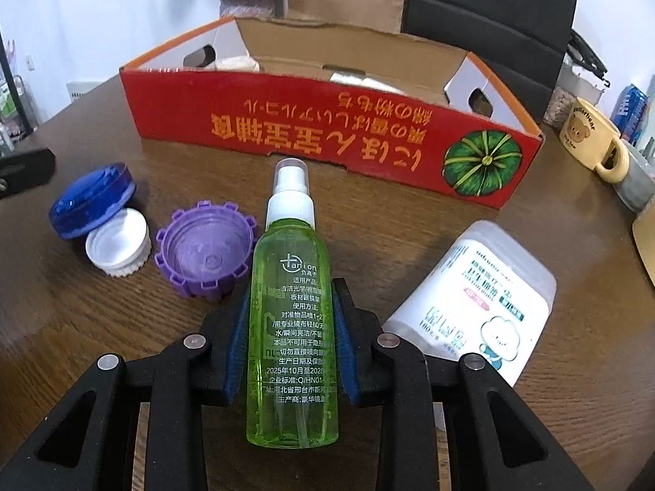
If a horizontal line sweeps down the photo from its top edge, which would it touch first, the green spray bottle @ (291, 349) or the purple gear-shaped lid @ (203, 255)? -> the purple gear-shaped lid
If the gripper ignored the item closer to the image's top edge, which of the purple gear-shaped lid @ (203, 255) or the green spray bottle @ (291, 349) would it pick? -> the green spray bottle
